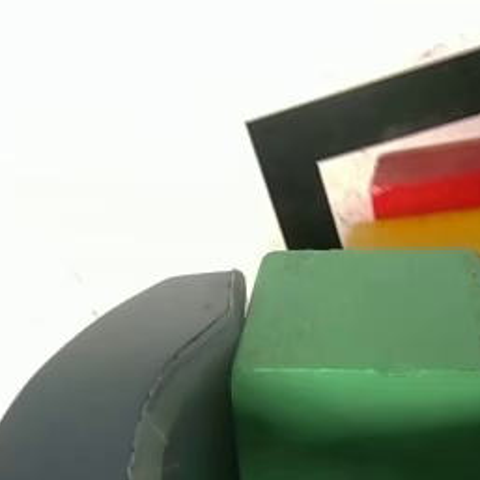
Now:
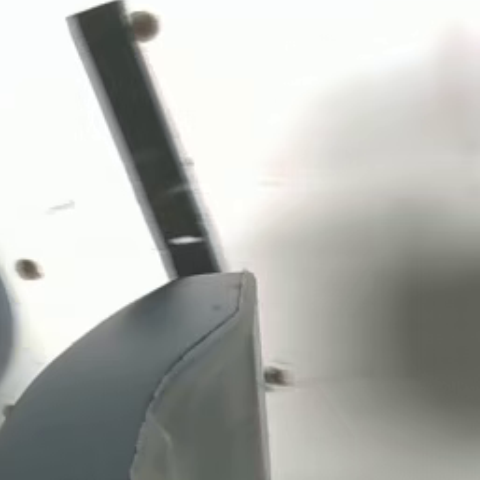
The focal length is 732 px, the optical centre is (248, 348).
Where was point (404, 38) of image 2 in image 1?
[1, 188]
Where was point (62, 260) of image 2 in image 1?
out of view
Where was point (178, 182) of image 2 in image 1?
out of view
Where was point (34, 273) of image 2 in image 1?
out of view
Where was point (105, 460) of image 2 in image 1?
on the gripper
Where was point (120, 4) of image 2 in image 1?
out of view
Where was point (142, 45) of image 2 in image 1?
out of view
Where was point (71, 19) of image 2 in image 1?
out of view
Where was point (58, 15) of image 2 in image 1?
out of view
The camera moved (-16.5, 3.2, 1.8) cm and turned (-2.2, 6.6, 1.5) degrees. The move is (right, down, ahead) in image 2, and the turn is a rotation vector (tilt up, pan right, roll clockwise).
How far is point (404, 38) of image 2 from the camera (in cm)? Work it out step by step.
In image 1: (1, 188)
Lens distortion: small
Corrected for the turn = (1, 188) rotated by (2.2, -6.6, -1.5) degrees = (-105, 158)
Parallax in x = -105 - 404 = -509 px
Pixels from centre = -105 - 248 = -353 px
Depth = (focal length * move right - pixels from centre * move ahead) / parallax = (732 * (-16.5) - (-353) * 1.8) / (-509) = (-12078 - (-635.4)) / (-509) = -11442.6 / (-509) = 22.5 cm
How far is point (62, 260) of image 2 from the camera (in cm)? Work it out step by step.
In image 1: out of view, so can't triangulate
Depth ≈ 27.4 cm
